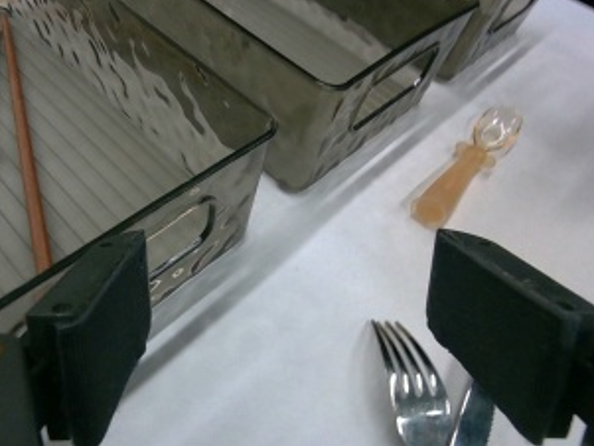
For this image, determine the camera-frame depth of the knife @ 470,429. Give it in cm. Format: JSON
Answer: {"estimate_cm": 18.5}
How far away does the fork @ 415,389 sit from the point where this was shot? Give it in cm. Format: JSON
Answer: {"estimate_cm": 18.5}
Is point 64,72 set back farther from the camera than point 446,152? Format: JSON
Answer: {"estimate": false}
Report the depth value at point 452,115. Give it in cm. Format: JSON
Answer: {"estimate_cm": 33.2}
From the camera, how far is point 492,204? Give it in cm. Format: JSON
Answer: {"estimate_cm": 28.4}
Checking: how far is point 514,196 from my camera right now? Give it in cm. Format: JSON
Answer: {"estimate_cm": 29.3}
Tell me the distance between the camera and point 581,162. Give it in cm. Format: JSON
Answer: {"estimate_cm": 33.1}
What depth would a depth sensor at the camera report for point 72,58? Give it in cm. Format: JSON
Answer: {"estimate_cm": 26.1}
